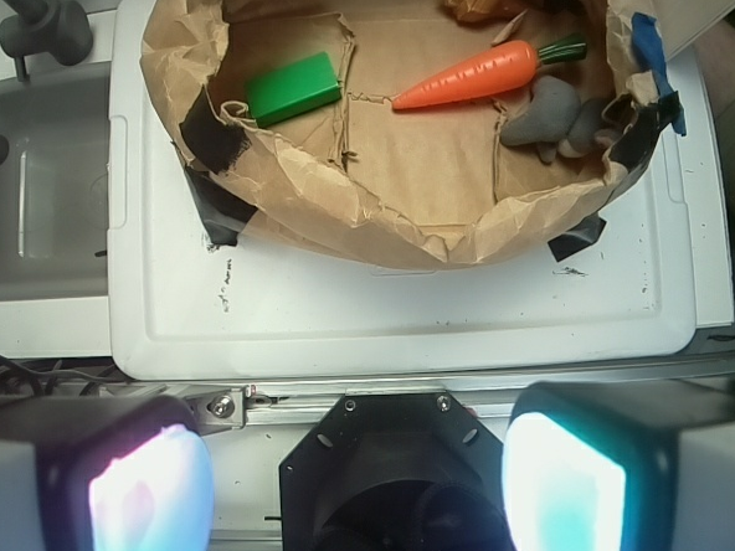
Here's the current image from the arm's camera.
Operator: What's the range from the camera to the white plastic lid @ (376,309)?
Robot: 0.276m.
